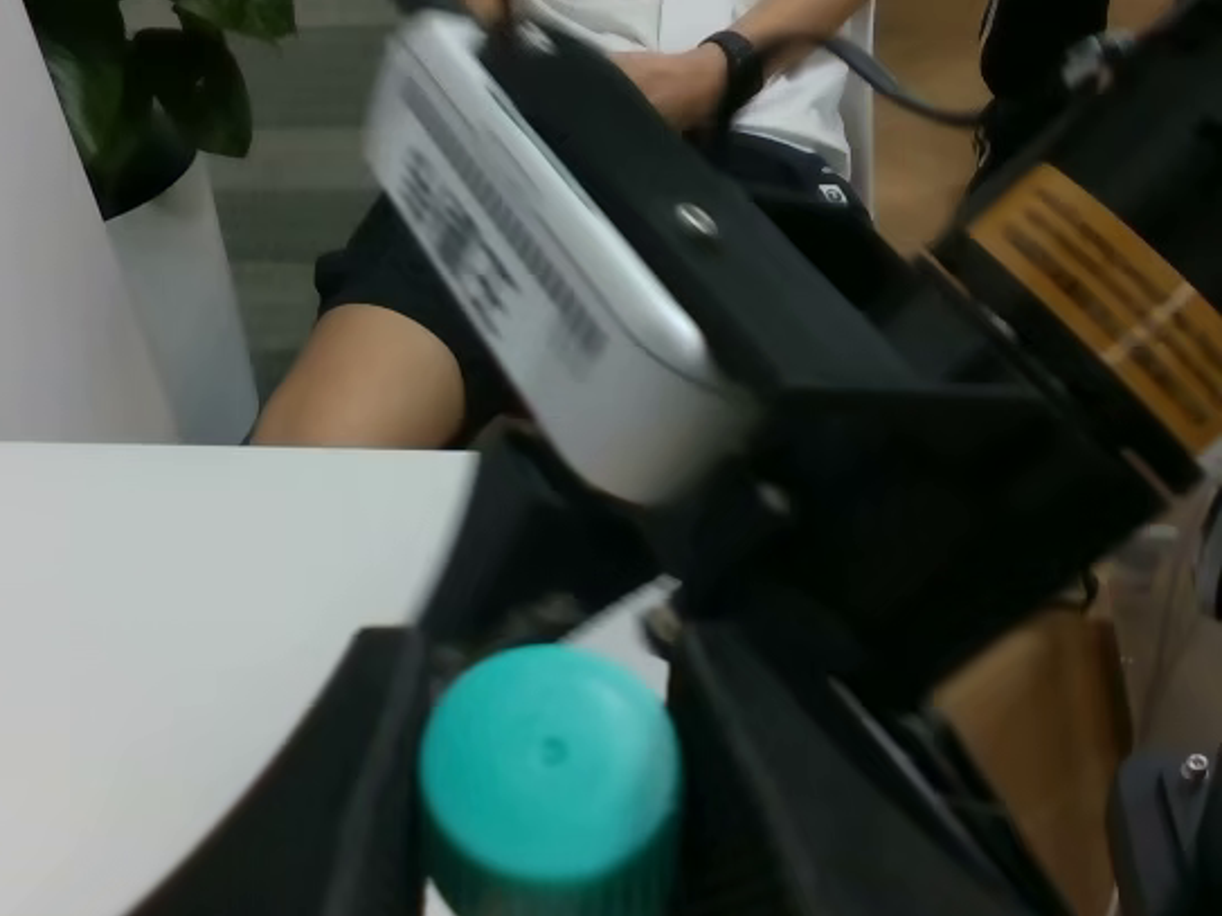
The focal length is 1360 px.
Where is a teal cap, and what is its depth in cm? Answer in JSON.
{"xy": [550, 748], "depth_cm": 10.5}
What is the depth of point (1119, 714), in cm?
147.1
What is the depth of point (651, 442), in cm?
17.3
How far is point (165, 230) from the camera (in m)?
1.564
